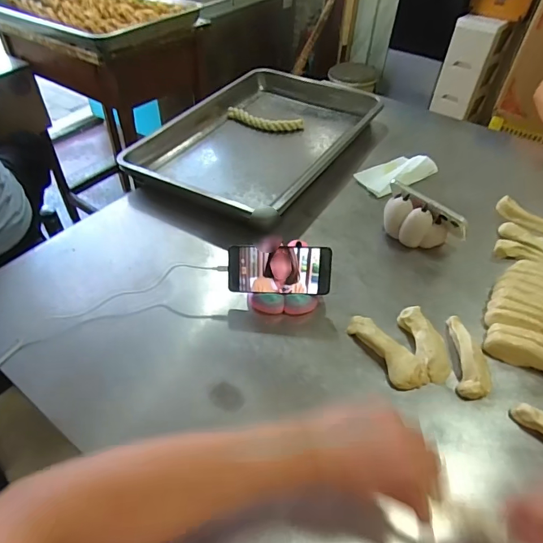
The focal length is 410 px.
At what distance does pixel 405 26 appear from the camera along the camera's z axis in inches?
85.10

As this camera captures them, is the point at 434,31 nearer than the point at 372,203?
No

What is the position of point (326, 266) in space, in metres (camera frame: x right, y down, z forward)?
(0.086, -0.006, 0.649)

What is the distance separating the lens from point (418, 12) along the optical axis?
210.7cm

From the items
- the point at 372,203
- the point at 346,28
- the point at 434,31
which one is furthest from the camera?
the point at 346,28

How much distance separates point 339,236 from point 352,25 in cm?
203.4

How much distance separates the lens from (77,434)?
49.7 cm

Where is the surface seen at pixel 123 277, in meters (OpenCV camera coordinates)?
(-0.266, 0.012, 0.714)

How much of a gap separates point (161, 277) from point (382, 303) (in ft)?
1.22

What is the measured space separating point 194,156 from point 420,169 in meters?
0.53

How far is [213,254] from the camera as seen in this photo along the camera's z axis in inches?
30.24

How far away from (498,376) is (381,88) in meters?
2.11

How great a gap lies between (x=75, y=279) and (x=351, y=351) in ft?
1.61

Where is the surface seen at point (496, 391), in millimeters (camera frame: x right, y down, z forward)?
(310, 167, 567)

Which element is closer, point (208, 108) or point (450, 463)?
point (450, 463)

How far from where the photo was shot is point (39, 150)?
1.25 metres

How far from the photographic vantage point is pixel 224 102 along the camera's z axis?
1189mm

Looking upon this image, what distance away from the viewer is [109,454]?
0.34m

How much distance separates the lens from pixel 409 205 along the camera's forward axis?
0.77 metres

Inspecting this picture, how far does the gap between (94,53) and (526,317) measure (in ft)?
3.70

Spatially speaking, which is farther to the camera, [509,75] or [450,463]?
[509,75]

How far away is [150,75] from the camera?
1.23m

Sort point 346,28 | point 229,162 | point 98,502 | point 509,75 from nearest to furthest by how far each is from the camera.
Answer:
point 98,502 < point 229,162 < point 509,75 < point 346,28
